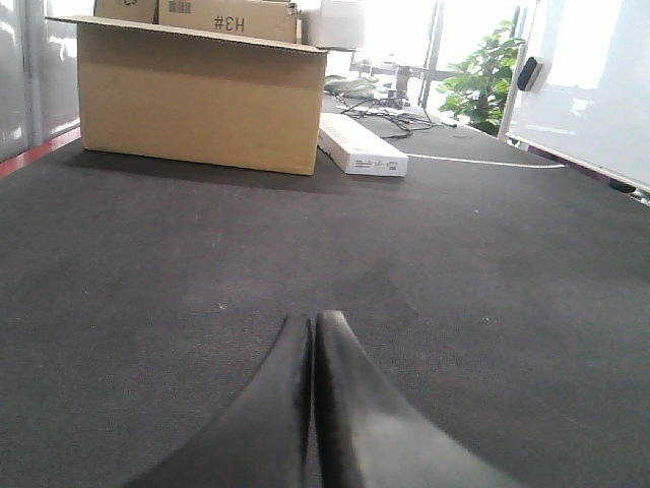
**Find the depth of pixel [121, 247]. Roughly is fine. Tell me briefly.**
588 millimetres or so.

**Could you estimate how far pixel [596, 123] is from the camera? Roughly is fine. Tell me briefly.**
1376 millimetres from the camera.

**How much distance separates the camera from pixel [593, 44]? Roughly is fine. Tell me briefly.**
Around 1416 millimetres.

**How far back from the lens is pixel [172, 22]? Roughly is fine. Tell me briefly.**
Looks like 927 millimetres.

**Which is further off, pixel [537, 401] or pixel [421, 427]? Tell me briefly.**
The farther one is pixel [537, 401].

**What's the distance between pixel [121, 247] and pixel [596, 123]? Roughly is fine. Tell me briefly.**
roughly 1299 millimetres

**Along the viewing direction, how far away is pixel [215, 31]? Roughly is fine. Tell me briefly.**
It's about 931 millimetres away.

